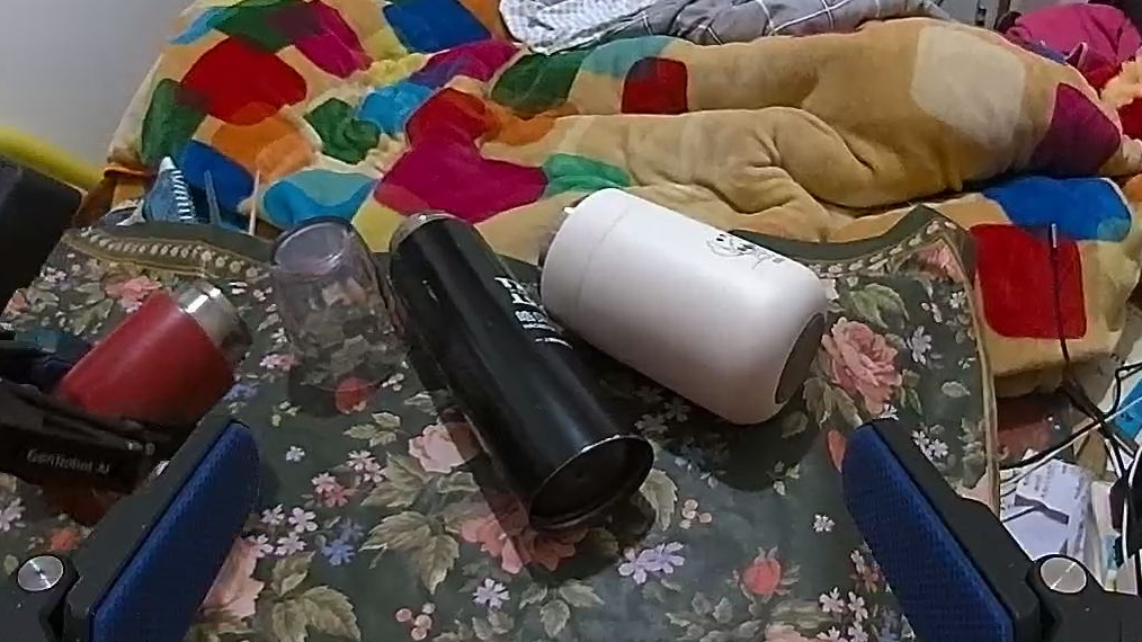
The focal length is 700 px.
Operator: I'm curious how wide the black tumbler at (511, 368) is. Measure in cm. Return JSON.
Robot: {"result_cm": 5.9}
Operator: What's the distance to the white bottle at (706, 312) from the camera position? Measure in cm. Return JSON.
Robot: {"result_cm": 30.6}
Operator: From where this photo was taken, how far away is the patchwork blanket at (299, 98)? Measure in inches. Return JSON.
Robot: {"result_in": 33.6}
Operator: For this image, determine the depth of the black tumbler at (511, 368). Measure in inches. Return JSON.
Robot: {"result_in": 12.3}
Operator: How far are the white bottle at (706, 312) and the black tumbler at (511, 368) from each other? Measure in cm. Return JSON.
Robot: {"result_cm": 9.1}
